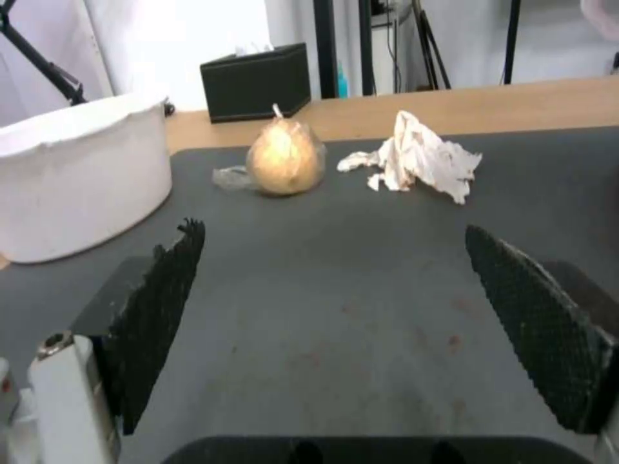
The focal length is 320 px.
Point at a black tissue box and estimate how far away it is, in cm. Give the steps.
Pixel: (256, 81)
Edge pixels: (204, 88), (309, 78)
Size in pixels = √((309 − 204)² + (88 − 78)²) = 105 px
Physical size ≈ 22.7 cm
Distance from the camera = focal length × physical size / size in pixels = 320 × 22.7 / 105 = 69.2 cm
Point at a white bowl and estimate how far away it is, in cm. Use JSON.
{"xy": [77, 174], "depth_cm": 30.0}
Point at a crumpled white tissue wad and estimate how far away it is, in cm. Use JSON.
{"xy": [416, 156], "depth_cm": 32.3}
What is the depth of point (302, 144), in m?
0.348
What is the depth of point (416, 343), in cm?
19.0
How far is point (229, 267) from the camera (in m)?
0.278
